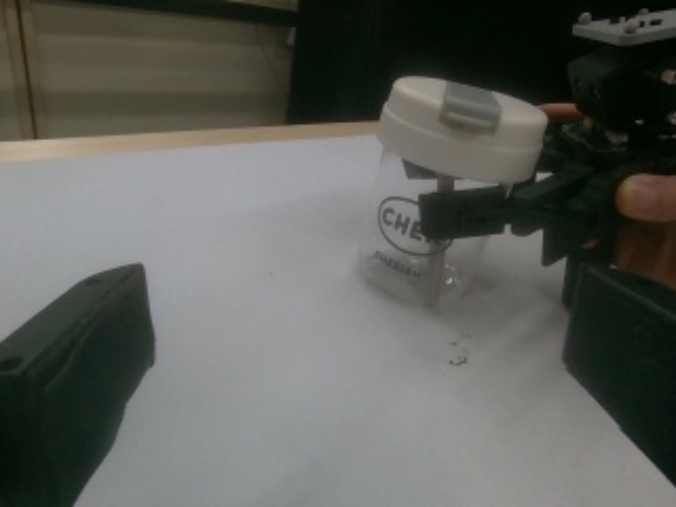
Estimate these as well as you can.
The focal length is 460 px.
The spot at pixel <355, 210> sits 376 mm from the camera.
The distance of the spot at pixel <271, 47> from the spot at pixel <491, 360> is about 1792 mm.
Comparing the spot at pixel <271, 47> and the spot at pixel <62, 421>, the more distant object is the spot at pixel <271, 47>.
